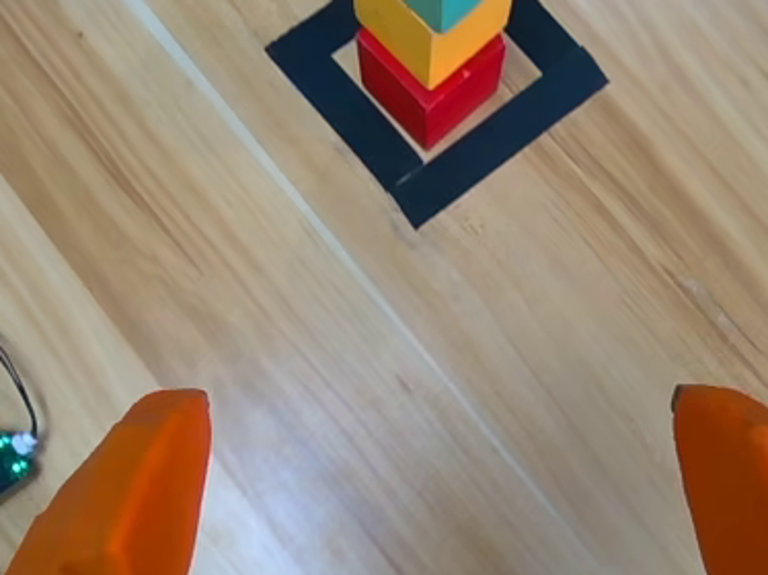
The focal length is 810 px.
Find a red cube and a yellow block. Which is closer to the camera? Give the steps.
Red cube: at (426, 111), depth ~ 30.2 cm
Yellow block: at (432, 54), depth ~ 26.7 cm
Depths: 26.7 < 30.2
Closer to the camera: yellow block
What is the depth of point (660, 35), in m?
0.34
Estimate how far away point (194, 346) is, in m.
0.32
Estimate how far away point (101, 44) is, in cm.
33.9
